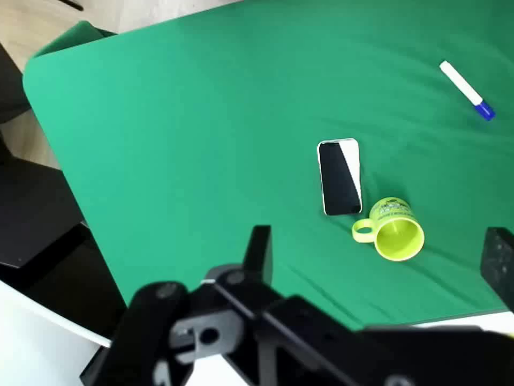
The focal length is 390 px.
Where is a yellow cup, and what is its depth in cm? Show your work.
Location: (395, 234)
Edge pixels: (370, 210), (413, 256)
Apparent size = sqrt((413 - 370)^2 + (256 - 210)^2) = 63 px
Real size: about 11.5 cm
Distance = focal length * real size / apparent size = 390 * 11.5 / 63 = 71.2 cm
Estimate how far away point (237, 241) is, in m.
0.807
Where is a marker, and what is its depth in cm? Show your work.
Location: (483, 109)
Edge pixels: (441, 62), (492, 118)
Apparent size = sqrt((492 - 441)^2 + (118 - 62)^2) = 76 px
Real size: about 13.2 cm
Distance = focal length * real size / apparent size = 390 * 13.2 / 76 = 67.7 cm
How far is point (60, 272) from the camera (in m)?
1.539
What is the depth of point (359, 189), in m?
0.751
